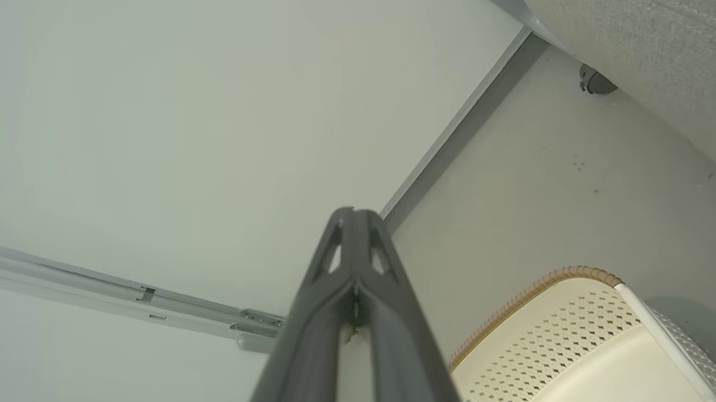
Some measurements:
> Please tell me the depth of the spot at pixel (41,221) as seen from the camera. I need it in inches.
34.0 in or so.
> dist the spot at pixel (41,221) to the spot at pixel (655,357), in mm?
I'd say 1107 mm.
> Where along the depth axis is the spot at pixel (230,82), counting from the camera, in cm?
The depth is 73.3 cm.
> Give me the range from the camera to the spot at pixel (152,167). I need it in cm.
The camera is 81.8 cm from the spot at pixel (152,167).
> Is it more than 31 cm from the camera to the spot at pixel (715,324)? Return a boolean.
true
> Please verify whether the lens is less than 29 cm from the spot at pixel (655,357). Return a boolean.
false
